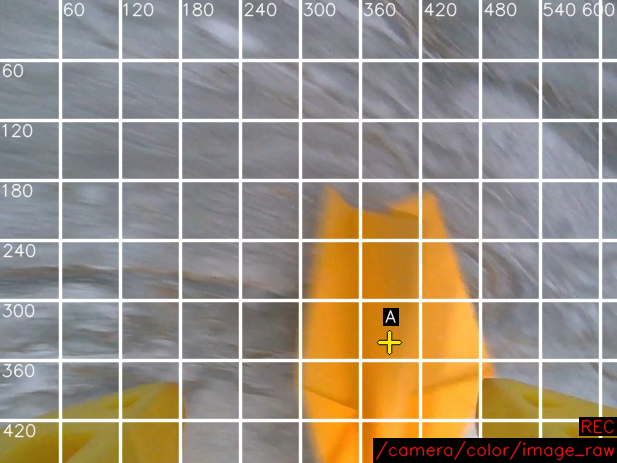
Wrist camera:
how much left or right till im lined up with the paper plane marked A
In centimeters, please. 3.1 right
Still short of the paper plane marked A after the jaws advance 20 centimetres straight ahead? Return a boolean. false
